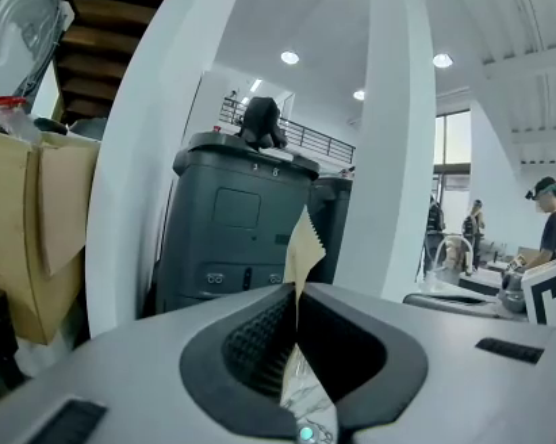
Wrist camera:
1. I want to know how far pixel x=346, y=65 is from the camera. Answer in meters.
Looks like 4.72 metres.
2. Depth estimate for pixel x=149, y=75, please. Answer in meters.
Its depth is about 0.43 metres.
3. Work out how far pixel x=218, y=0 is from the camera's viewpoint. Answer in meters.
Pixel x=218, y=0 sits about 0.71 metres away.
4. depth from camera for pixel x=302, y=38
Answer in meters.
Roughly 4.11 metres from the viewpoint.
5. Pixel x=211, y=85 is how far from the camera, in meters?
Its depth is about 1.61 metres.
